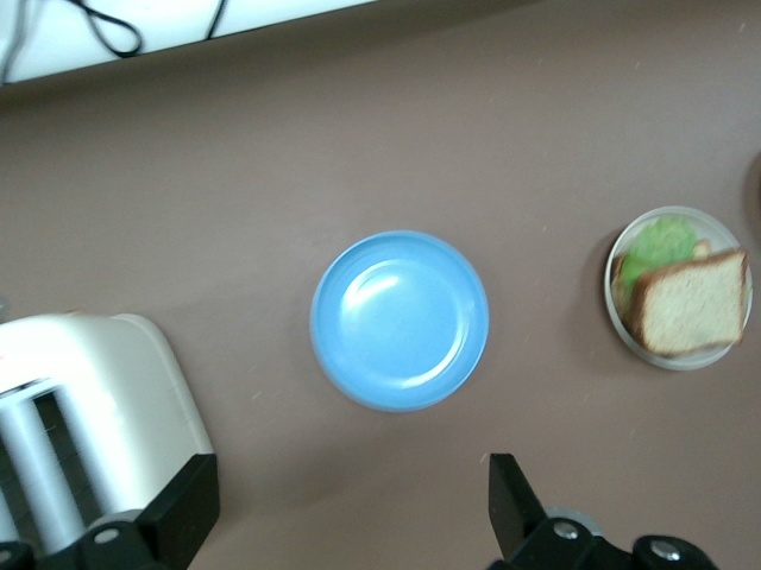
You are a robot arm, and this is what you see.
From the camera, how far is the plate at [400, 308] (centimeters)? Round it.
That's 54 cm.
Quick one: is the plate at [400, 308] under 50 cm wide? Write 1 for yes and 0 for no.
1
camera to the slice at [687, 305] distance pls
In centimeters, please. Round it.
52 cm.
